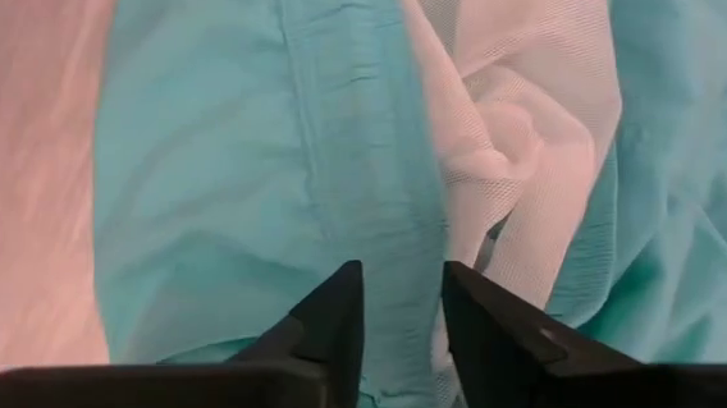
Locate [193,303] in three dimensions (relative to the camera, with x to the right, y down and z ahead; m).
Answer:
(-0.071, 0.042, 0.171)

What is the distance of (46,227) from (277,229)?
9.9 cm

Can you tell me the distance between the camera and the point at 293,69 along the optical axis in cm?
18.4

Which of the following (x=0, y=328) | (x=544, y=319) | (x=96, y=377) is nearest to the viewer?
(x=96, y=377)

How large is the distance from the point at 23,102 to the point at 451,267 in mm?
198

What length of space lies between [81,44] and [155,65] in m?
0.036

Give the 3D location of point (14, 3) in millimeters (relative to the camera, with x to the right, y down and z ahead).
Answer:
(-156, -90, 185)

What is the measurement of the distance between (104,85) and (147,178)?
4.7 cm

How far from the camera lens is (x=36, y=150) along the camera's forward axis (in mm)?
179

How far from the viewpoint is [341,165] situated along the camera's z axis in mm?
174

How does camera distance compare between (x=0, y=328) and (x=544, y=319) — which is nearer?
(x=544, y=319)

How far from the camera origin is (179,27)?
0.612 ft

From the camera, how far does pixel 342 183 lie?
0.173 metres

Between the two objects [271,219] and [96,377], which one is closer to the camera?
[96,377]

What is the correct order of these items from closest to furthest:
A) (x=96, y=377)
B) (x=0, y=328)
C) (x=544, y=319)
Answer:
(x=96, y=377) < (x=544, y=319) < (x=0, y=328)

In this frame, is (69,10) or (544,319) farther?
(69,10)

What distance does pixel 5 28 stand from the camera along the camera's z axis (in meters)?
0.183

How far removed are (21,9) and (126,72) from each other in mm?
55

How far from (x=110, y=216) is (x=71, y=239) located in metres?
0.020

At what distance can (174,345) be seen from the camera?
6.55 inches

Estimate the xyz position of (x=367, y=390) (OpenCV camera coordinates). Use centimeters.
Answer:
(0.2, 7.2, 15.9)

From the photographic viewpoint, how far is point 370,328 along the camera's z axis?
164mm

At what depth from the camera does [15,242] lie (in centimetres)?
17.4
